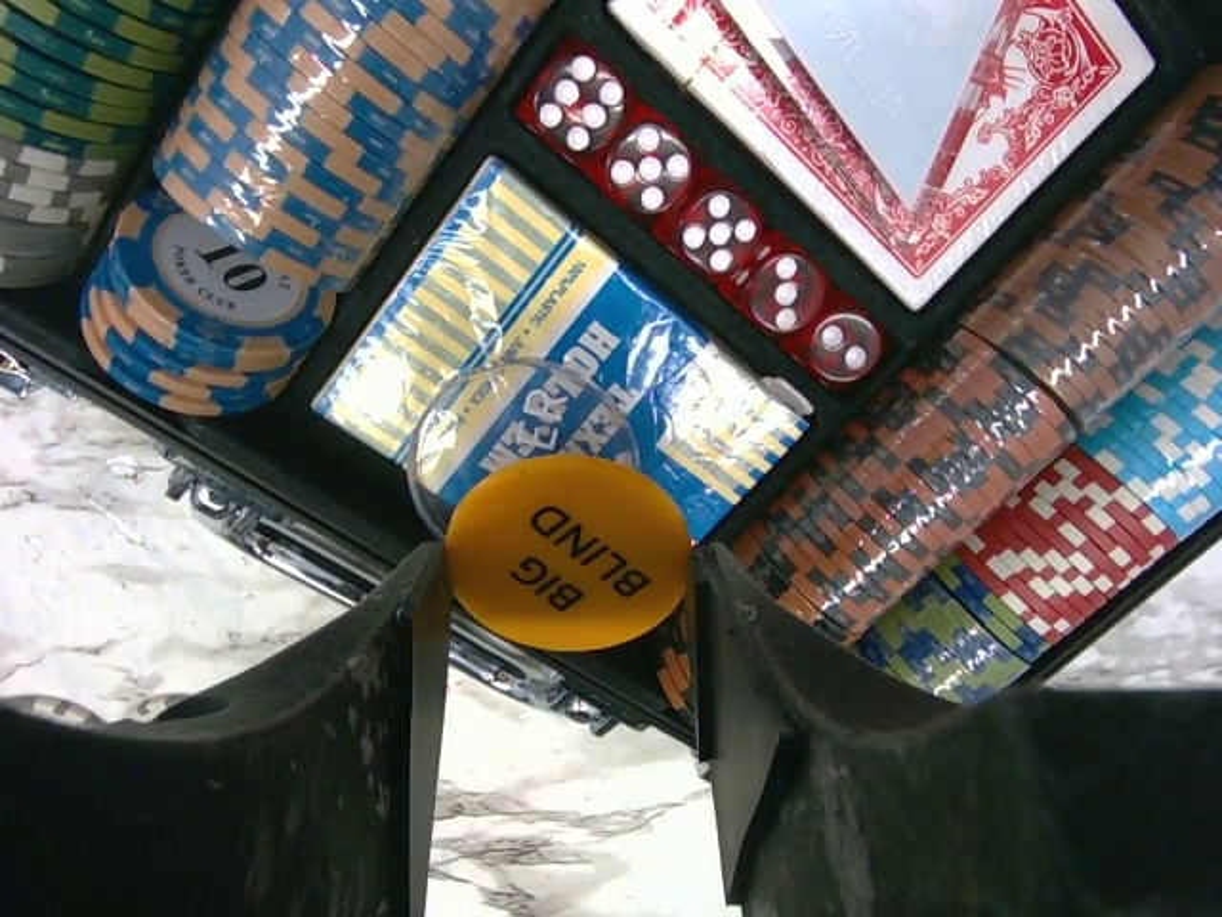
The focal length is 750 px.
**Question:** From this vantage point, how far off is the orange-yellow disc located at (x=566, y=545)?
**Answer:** 14.4 centimeters

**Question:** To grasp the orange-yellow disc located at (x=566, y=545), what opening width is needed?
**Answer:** 4.5 centimeters

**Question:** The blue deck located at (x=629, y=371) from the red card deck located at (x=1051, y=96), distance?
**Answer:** 10.1 centimeters

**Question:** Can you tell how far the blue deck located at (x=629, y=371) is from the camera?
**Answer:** 16.2 centimeters

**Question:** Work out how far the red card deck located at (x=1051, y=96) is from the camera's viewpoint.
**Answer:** 14.9 centimeters

